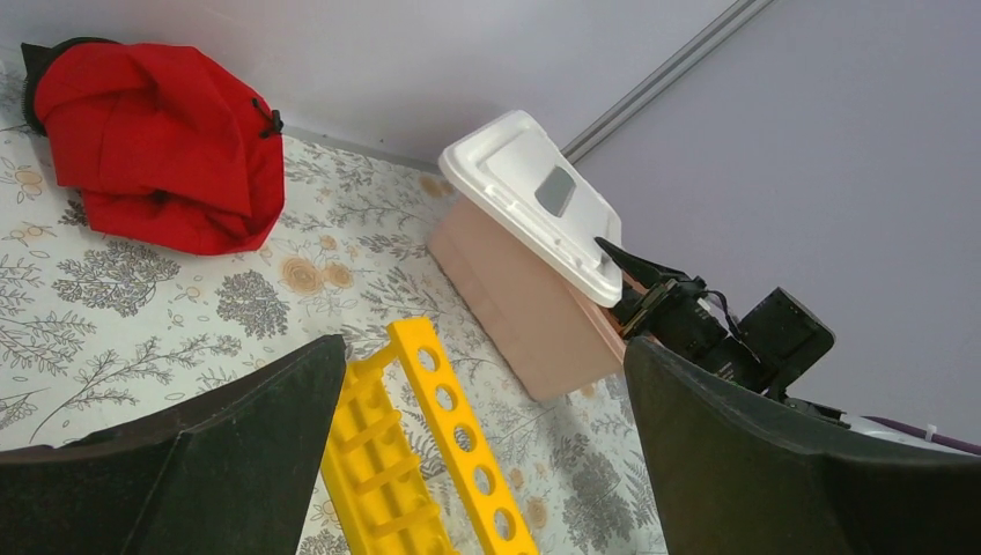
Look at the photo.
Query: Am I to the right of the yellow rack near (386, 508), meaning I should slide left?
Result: Yes.
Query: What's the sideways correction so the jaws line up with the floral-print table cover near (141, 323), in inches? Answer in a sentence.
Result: Lining my fingers up with the floral-print table cover near (141, 323) takes a sideways move of 9.1 in left.
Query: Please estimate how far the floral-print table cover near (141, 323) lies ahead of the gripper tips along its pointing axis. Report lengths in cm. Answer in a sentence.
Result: The forward offset of the floral-print table cover near (141, 323) from the gripper's fingertips along the gripper's pointing direction is 10.8 cm.
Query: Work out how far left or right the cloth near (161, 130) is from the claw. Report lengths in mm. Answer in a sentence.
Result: The horizontal offset in the image from the tool tip to the cloth near (161, 130) is 238 mm left.
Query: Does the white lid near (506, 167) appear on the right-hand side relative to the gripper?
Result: Yes.
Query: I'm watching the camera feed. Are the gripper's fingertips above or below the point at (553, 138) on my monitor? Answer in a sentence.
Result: In the 2D image, the gripper's fingertips are below the point at (553, 138).
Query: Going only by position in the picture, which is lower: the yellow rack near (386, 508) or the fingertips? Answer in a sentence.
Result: In the picture, the yellow rack near (386, 508) appears lower than the fingertips.
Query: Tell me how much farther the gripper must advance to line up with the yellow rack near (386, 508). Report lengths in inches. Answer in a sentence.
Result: Projected onto the approach axis, the distance from the fingertips to the yellow rack near (386, 508) comes to 1.1 in.
